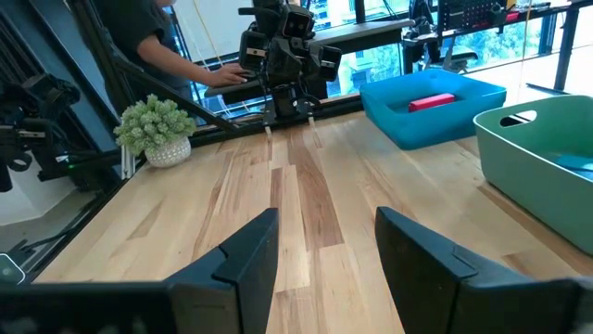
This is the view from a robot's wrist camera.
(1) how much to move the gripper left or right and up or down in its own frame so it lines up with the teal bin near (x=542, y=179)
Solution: The gripper should go 8.2 inches right and 1.9 inches down.
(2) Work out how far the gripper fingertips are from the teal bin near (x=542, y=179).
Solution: That's about 10.4 inches.
